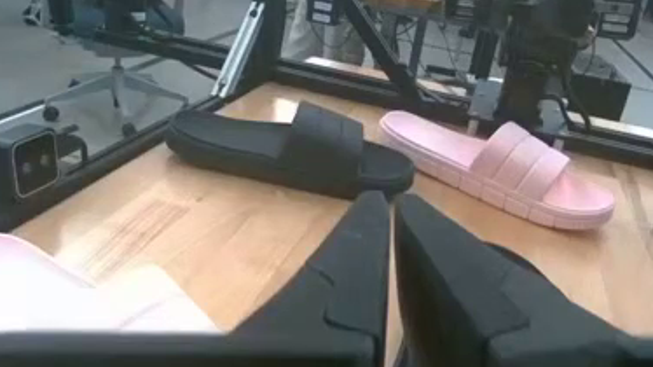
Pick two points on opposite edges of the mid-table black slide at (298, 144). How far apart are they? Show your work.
True span ≈ 23.6 cm
Edges: (173, 117), (414, 170)
Apparent span = √((414 − 173)² + (170 − 117)²) = 247 px
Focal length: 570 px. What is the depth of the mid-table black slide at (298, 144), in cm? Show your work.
Distance = focal length × true span ÷ apparent span = 570 × 23.6 ÷ 247 = 54.5 cm
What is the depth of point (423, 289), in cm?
8.6
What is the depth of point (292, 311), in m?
0.063
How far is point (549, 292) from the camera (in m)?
0.069
